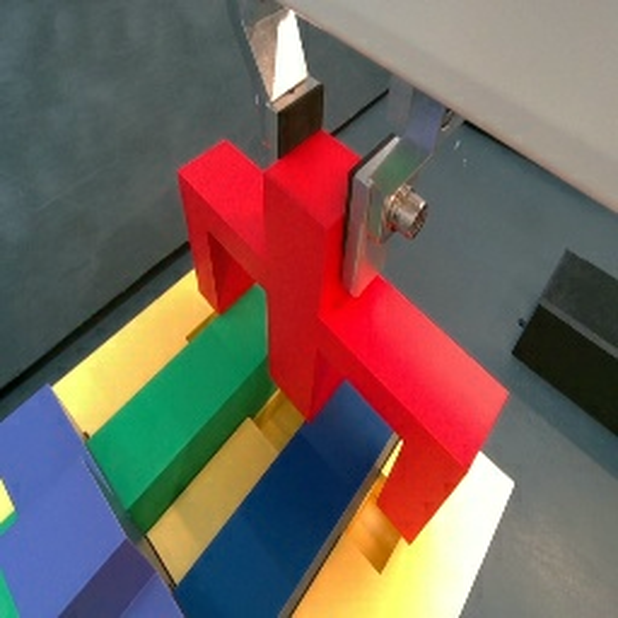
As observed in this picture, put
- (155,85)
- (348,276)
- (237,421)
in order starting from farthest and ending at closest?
(155,85)
(237,421)
(348,276)

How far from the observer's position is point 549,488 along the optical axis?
0.860 feet

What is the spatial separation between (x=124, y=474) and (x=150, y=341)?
0.086m

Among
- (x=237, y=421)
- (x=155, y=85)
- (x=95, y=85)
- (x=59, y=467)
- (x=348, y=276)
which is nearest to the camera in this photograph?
(x=348, y=276)

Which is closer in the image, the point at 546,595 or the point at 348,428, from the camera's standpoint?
the point at 348,428

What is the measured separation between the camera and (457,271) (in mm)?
366

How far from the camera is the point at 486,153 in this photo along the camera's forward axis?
47.2cm

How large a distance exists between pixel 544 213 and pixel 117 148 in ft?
1.446

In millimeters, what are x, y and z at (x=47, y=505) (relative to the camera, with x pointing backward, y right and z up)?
(-123, -84, -48)

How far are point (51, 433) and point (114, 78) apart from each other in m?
0.259

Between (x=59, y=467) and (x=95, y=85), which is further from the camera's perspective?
(x=95, y=85)

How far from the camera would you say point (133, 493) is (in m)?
0.173

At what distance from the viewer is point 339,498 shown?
174 millimetres

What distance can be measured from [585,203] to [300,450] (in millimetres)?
427

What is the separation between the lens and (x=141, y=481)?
17.6cm

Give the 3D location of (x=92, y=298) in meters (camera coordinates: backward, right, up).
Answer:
(-0.319, -0.177, 0.009)

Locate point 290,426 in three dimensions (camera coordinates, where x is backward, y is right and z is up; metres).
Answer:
(-0.250, -0.007, -0.057)

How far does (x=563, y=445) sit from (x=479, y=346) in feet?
0.264

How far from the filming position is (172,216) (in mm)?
357

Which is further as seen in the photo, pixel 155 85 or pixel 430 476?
pixel 155 85

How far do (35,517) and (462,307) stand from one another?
0.326 metres

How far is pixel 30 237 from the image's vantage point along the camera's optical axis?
0.295 m

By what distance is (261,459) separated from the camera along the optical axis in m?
0.211
